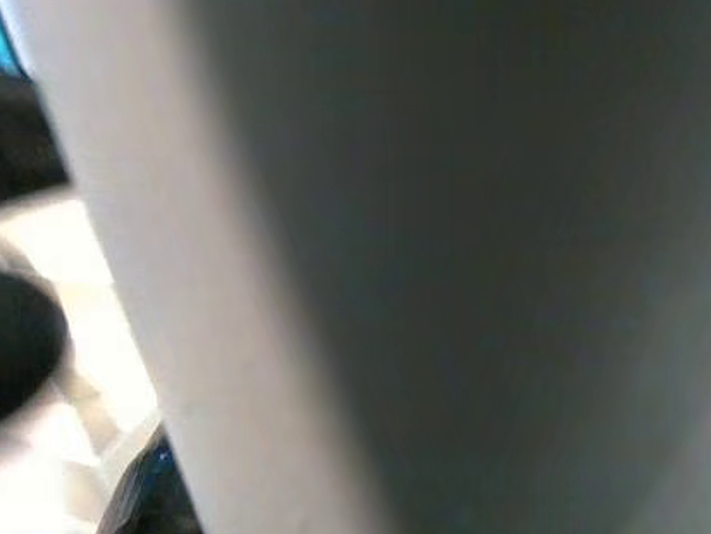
The point at (684, 164) lies at roughly 4.3cm from the camera.
Measured from the camera, the point at (333, 300) is 4.7cm away.
Seen from the camera, the point at (603, 173) lies at a depth of 4.2cm.
The point at (610, 331) appears at a camera distance of 4.7cm.
distance from the point at (642, 510) to the point at (610, 331) is roughly 1.9cm
The point at (117, 145) is at a depth of 4.9cm.
The point at (333, 300) and the point at (450, 30) sit about 1.9cm from each other.
